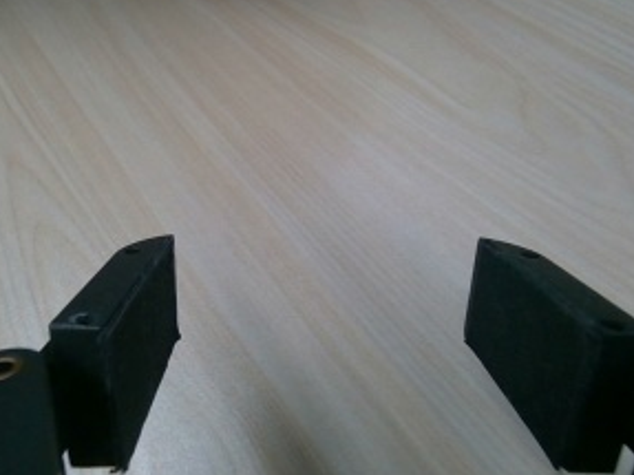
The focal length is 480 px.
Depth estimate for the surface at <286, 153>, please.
0.184m

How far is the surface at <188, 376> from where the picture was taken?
0.139m

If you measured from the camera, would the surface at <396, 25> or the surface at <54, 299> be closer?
The surface at <54, 299>

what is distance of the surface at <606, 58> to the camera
0.203m

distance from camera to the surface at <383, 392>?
0.135m

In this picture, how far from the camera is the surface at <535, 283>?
0.083m

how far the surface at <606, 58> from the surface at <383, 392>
0.167m

